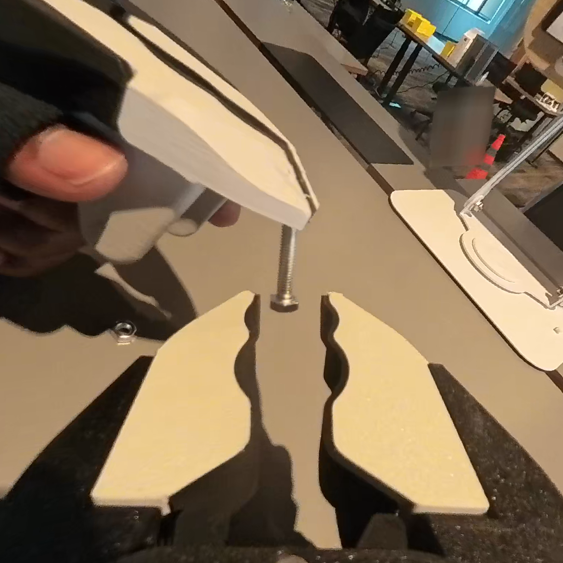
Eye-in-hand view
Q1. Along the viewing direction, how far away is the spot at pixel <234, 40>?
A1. Roughly 50.6 cm.

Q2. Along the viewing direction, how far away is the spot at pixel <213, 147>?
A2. Roughly 9.8 cm.

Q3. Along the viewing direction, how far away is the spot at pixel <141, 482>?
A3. Roughly 6.1 cm.

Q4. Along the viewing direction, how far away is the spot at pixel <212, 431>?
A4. Roughly 7.1 cm.

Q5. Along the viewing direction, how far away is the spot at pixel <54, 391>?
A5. Roughly 15.1 cm.

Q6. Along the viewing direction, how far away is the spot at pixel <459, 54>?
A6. Roughly 386.8 cm.

